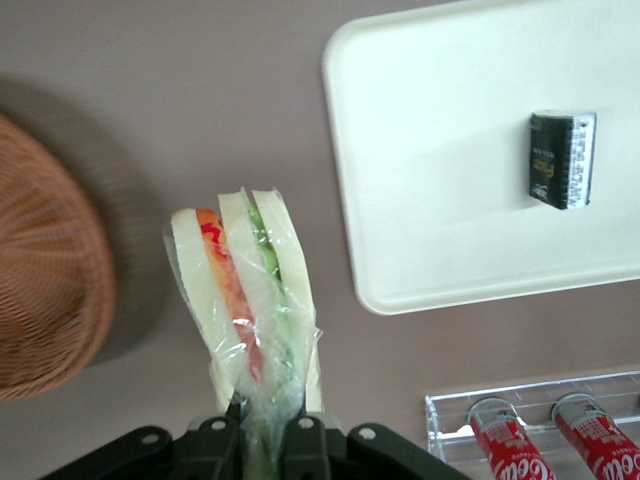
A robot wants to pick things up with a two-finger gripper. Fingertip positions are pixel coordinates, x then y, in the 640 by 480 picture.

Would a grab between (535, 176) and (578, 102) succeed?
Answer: No

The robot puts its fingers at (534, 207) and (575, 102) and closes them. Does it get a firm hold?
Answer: Yes

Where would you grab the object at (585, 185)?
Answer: [[537, 207], [576, 103]]

